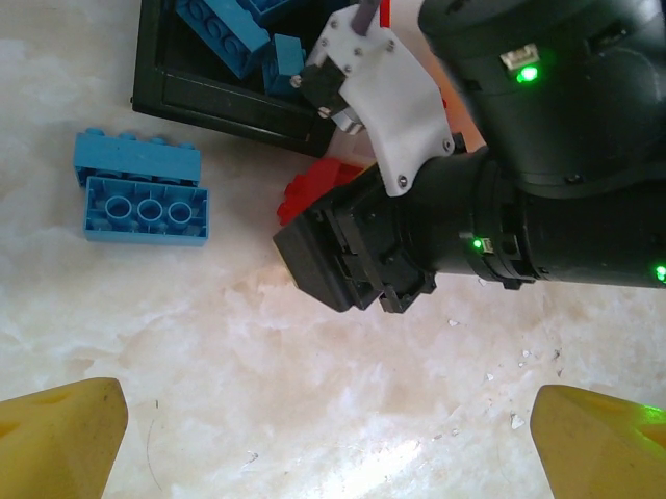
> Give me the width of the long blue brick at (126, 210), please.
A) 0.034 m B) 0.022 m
A)
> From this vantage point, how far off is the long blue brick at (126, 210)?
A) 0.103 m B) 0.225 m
B)
